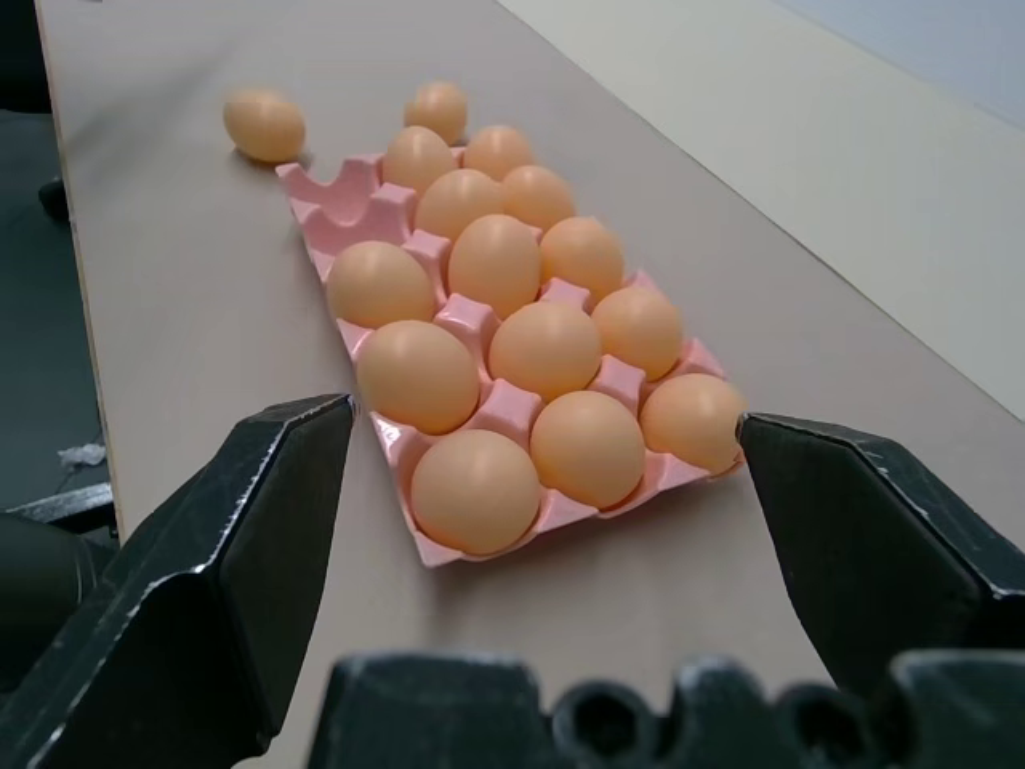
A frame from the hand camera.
Given a maximum jaw aperture of 21 mm, is the egg at (474,489) too wide to be grasped between the jaws? Write 1 for yes and 0 for no.
Answer: 1
vertically in the picture, does the pink carton at (349,223) go down or up to reach the egg at (474,489)?
Answer: Down
Relative to the egg at (474,489), is the pink carton at (349,223) closer to or farther from the camera?
Answer: Farther
